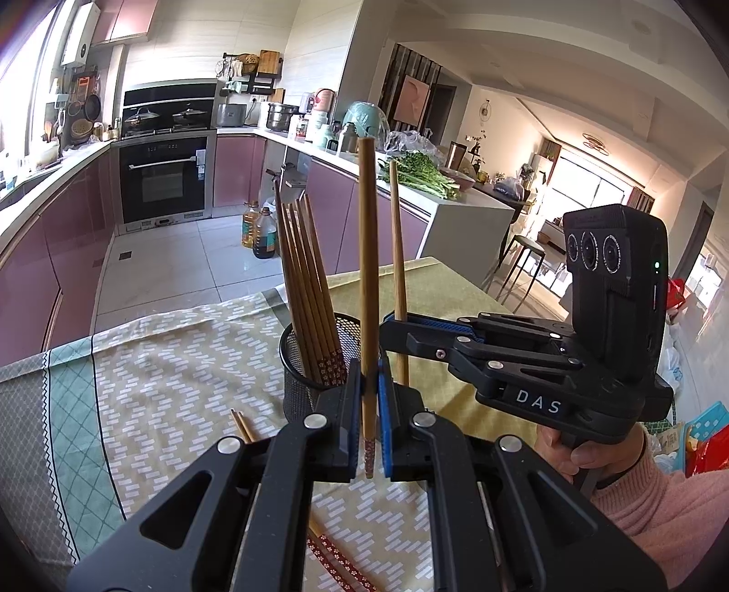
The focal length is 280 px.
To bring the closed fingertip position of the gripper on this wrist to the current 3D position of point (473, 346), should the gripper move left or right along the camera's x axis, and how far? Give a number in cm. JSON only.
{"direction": "right", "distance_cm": 5.1}

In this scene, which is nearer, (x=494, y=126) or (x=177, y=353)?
(x=177, y=353)

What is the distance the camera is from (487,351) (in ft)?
0.400

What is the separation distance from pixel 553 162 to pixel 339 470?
7.783 metres

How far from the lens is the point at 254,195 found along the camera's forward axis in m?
2.141

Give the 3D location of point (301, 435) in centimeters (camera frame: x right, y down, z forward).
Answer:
(-1.9, 4.0, 7.1)

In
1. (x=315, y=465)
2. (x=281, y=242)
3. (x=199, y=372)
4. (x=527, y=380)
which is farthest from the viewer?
(x=199, y=372)

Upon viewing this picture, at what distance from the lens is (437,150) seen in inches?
45.49

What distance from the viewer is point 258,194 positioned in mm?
2086

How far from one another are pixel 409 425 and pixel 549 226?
5367 mm

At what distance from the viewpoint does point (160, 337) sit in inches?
10.88

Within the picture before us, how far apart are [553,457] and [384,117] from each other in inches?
74.97

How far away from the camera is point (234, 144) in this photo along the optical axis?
1.828 m

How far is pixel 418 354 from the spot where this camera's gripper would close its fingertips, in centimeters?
3.1

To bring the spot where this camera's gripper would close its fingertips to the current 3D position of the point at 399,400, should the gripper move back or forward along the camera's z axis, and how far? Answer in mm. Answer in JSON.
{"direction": "back", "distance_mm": 37}

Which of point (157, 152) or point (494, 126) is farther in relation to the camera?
point (494, 126)

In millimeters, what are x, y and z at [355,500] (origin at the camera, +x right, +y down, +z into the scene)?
(-11, 185, 203)

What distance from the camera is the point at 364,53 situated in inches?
53.20

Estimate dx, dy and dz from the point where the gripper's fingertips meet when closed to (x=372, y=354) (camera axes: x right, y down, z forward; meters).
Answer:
(0.002, -0.011, -0.021)

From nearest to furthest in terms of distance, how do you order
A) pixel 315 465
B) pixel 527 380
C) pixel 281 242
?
pixel 315 465 → pixel 527 380 → pixel 281 242

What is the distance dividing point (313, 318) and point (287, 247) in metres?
0.064

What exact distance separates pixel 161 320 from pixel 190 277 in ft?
4.716

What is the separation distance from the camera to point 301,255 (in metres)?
0.233

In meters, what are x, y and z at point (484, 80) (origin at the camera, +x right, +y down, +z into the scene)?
(1.950, -3.549, 3.328)

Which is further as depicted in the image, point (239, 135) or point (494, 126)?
point (494, 126)

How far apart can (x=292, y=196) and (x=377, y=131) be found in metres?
0.688

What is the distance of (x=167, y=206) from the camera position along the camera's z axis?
1.778 metres
